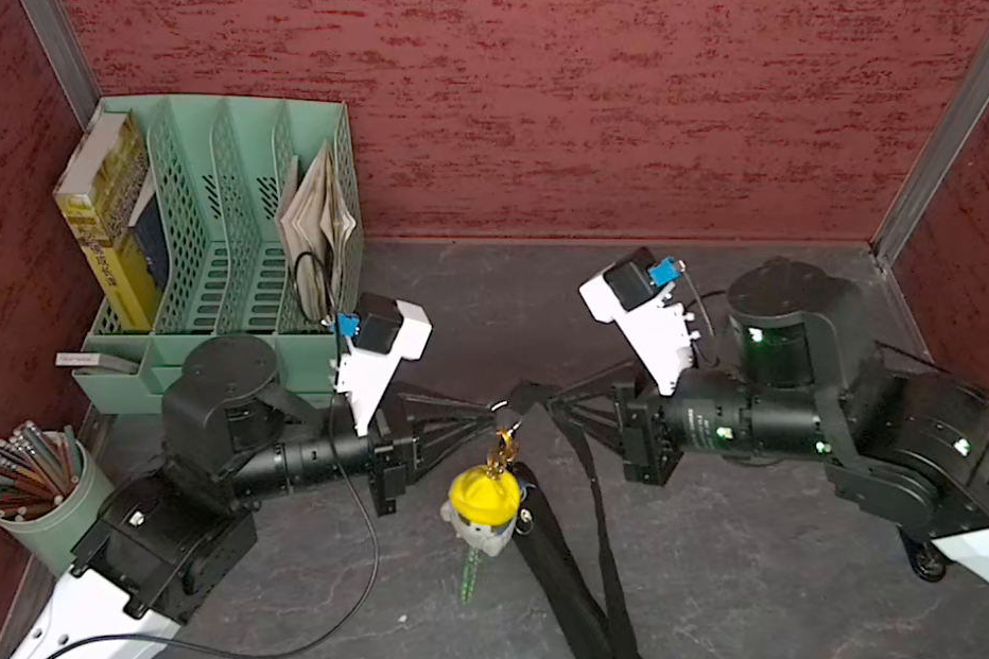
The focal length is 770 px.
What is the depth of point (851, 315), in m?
0.411
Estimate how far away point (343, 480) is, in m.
0.542
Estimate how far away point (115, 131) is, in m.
0.981
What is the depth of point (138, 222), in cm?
99.7
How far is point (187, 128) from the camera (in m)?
1.053
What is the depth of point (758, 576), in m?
0.899
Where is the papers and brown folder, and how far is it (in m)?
(316, 223), 0.941 m
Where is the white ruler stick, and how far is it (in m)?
(70, 359), 0.867 m
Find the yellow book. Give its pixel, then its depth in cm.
(100, 187), 93.4 cm
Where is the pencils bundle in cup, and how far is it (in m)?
(27, 471), 0.827 m
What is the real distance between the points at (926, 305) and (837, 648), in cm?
58.0
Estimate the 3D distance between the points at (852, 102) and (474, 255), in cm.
58.7
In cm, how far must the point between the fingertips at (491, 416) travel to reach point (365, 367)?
11.9
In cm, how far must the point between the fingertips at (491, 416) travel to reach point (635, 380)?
12.6
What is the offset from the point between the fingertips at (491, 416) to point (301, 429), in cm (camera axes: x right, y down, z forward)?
-13.1, 0.1, -6.0
